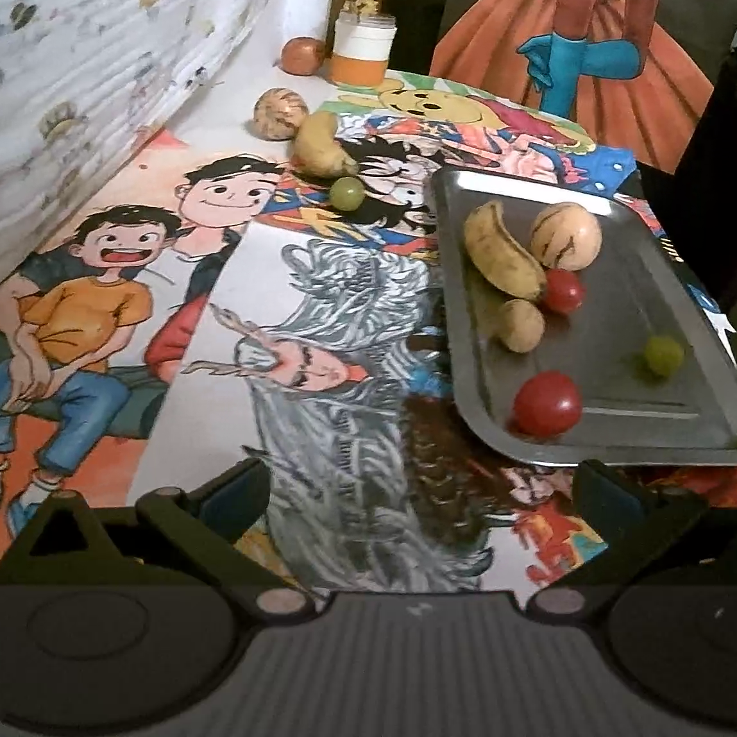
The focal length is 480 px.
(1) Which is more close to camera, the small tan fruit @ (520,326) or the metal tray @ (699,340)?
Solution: the small tan fruit
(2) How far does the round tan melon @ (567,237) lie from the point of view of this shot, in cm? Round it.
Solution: Approximately 31 cm.
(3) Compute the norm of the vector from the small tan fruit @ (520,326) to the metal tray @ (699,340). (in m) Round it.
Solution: Roughly 0.16 m.
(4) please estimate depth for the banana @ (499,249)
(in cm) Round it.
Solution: Somewhere near 29 cm.
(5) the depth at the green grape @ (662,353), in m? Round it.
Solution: About 0.27 m from the camera.
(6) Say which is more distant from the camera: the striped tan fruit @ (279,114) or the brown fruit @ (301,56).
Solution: The brown fruit is the farther one.
